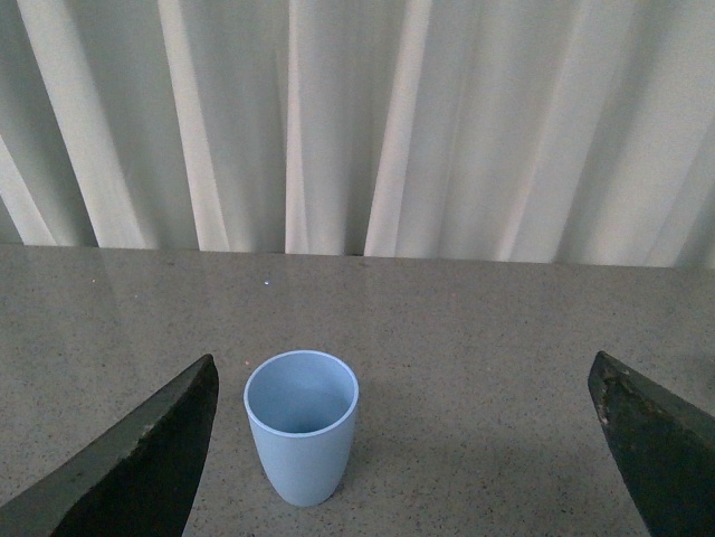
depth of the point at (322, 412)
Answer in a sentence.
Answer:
From where the picture was taken, the point at (322, 412) is about 36.3 cm away.
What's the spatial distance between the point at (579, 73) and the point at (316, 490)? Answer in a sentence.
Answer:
The 3D distance between the point at (579, 73) and the point at (316, 490) comes to 52.4 cm.
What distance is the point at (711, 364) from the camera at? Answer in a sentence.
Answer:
The distance from the camera to the point at (711, 364) is 49.4 cm.
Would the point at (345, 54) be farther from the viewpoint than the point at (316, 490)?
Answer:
Yep
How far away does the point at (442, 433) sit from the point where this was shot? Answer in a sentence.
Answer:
Measured from the camera, the point at (442, 433) is 40.6 cm away.
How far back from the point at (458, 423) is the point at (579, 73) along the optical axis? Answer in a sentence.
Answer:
Relative to the point at (458, 423), the point at (579, 73) is further back by 10.1 cm.
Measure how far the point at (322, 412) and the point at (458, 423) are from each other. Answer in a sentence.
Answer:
The point at (322, 412) and the point at (458, 423) sit about 13.6 cm from each other.
